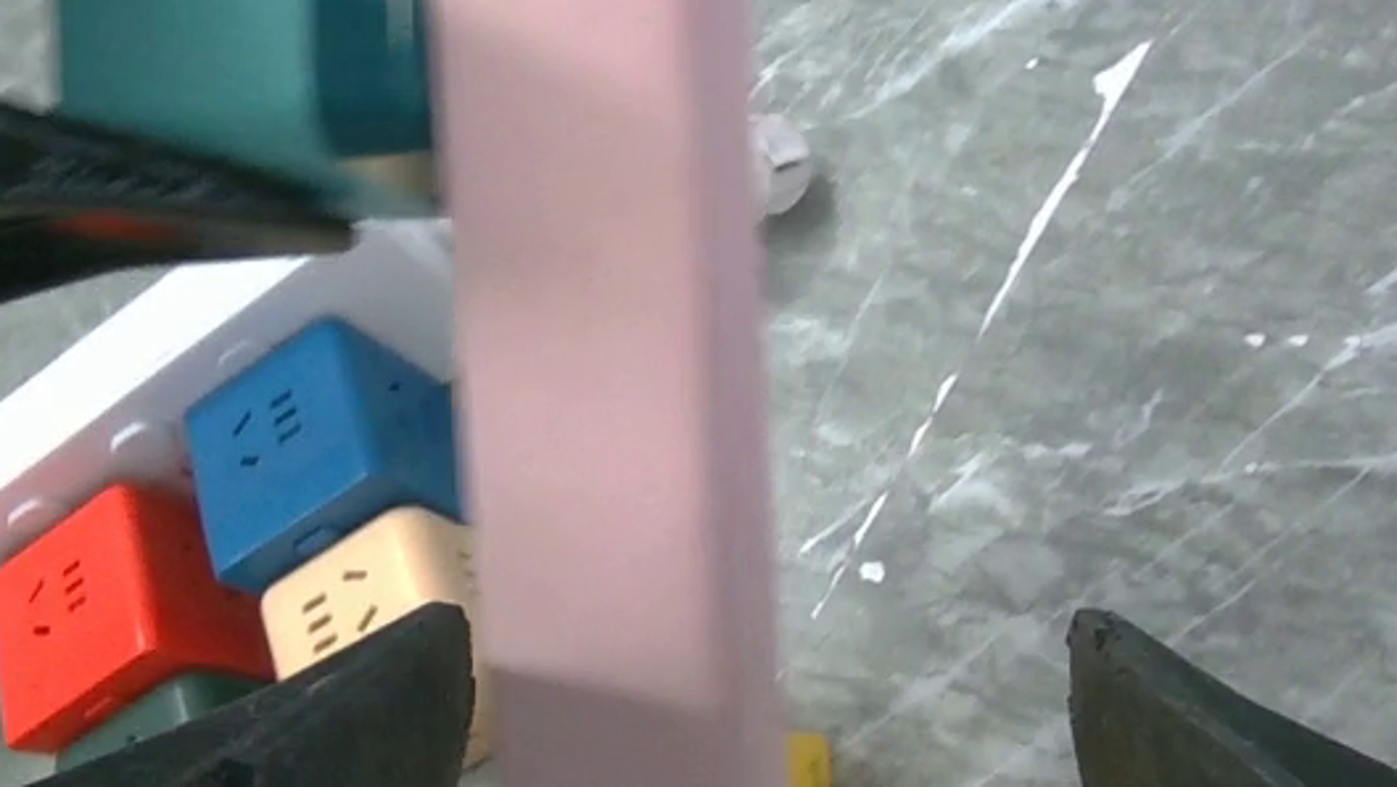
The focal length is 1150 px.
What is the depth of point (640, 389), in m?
0.119
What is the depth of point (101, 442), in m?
0.333
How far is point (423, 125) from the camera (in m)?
0.123
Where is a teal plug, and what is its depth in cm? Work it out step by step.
Pixel: (241, 25)
Edges: (62, 76), (427, 58)
Apparent size = √((427 - 62)² + (76 - 58)²) = 365 px
Real size ≈ 4.0 cm
Distance from the camera = focal length × real size / apparent size = 1150 × 4.0 / 365 = 12.6 cm
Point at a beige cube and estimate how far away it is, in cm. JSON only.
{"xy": [389, 571], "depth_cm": 30.7}
